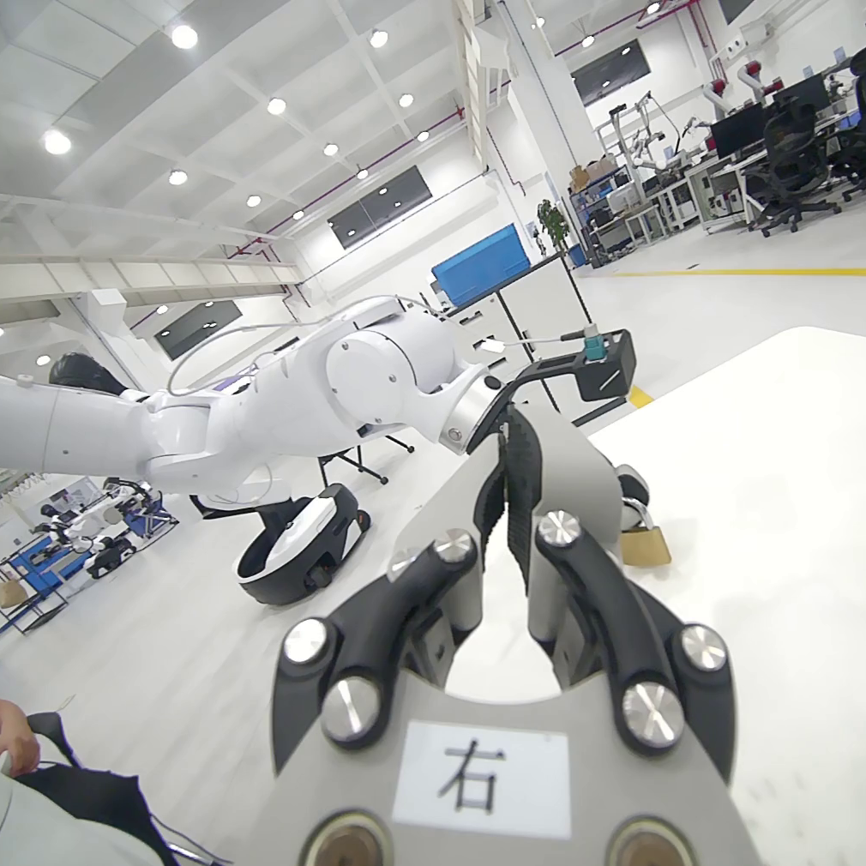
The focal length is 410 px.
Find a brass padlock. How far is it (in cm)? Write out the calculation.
Location: (644, 548)
Opposite edges: (646, 507), (646, 567)
Apparent size = 567 - 507 = 60 px
Actual size ~ 5.3 cm
Depth = focal length * actual size / apparent size = 410 * 5.3 / 60 = 36.2 cm
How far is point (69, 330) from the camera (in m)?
4.744
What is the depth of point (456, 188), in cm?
633.5
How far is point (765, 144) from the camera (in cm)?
359.0
